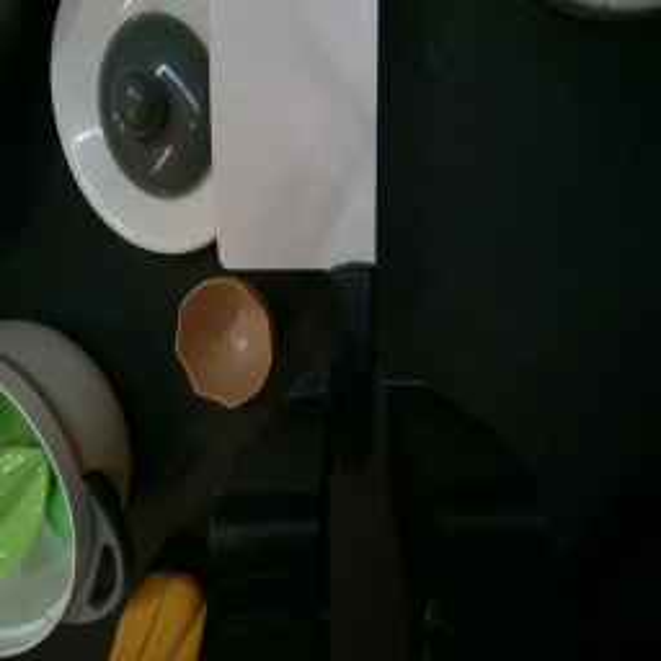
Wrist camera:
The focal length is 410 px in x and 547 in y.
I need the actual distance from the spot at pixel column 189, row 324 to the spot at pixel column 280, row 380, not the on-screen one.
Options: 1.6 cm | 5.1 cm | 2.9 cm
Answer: 5.1 cm
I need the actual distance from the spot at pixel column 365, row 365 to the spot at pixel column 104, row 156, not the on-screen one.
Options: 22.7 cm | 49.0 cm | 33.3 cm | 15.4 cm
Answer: 15.4 cm
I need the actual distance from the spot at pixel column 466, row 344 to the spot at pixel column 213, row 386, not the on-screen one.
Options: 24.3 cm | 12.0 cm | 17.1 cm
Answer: 12.0 cm
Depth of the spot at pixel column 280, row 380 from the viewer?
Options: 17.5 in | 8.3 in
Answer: 8.3 in
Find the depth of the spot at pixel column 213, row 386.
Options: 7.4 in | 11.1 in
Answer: 7.4 in
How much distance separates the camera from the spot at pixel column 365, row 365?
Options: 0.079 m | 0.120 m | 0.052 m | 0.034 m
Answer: 0.120 m
